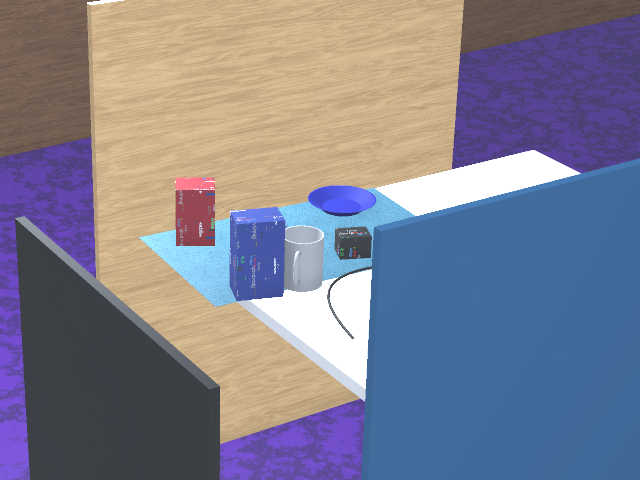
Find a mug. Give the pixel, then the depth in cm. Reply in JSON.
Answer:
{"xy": [303, 258], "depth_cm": 307.7}

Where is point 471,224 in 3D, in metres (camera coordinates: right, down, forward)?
(0.263, -0.027, 2.726)

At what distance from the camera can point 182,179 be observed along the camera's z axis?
10.750 ft

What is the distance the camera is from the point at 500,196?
275.8cm

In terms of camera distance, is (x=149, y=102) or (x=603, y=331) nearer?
(x=603, y=331)

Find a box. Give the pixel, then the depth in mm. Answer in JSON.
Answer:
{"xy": [353, 243], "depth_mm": 3235}

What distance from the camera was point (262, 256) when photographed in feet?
9.96

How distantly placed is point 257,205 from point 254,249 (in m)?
0.81

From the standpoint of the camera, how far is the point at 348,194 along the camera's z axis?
3.53 m

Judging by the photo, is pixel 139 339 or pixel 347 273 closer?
pixel 139 339

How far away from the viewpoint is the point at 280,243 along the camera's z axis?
3035mm

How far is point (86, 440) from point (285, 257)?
52.5 cm

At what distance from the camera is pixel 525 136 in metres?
6.10

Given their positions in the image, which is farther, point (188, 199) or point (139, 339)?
point (188, 199)

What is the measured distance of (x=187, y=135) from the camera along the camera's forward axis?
11.934 feet

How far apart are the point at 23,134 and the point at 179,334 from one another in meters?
2.16

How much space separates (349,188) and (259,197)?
361 millimetres

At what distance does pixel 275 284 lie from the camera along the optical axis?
3071 mm

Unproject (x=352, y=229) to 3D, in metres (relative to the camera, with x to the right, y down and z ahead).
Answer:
(0.068, -0.022, 3.265)
